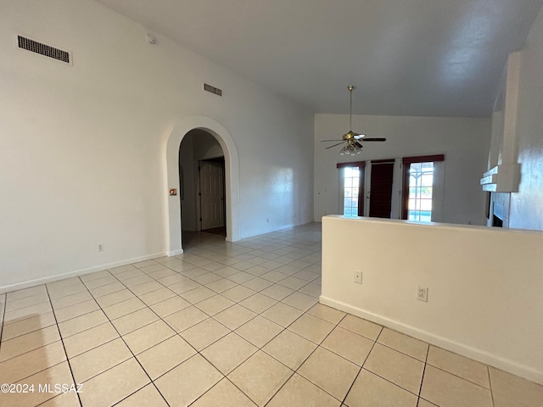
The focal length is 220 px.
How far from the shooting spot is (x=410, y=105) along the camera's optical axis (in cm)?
513

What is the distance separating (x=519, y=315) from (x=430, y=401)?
0.82 meters

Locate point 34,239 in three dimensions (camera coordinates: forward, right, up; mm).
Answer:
(2746, -2923, -444)

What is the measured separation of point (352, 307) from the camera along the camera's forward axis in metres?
2.14

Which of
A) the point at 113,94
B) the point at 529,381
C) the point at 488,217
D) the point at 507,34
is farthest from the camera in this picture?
the point at 488,217

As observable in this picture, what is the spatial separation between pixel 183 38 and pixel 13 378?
4566 millimetres

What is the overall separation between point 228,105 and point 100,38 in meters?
2.25

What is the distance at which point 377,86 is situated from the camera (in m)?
4.31

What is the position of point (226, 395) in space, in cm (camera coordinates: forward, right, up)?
(130, -26, -112)

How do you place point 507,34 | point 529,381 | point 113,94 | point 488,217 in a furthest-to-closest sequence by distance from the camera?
point 488,217 > point 113,94 > point 507,34 > point 529,381

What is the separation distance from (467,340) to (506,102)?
2996 millimetres

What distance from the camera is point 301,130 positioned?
7.04 metres

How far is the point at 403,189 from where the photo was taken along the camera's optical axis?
622cm

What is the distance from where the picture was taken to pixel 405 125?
6.18 m

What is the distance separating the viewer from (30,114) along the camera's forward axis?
105 inches

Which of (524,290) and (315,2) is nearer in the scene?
(524,290)

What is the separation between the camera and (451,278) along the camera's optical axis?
1.63 metres

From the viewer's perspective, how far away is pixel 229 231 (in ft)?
16.7

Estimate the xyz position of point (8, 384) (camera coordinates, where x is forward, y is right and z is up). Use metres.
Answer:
(1.38, -1.63, -1.12)

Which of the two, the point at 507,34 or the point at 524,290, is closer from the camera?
the point at 524,290

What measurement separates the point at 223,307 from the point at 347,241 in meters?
1.42

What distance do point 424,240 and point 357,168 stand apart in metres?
5.68

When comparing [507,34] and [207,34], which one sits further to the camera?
[207,34]
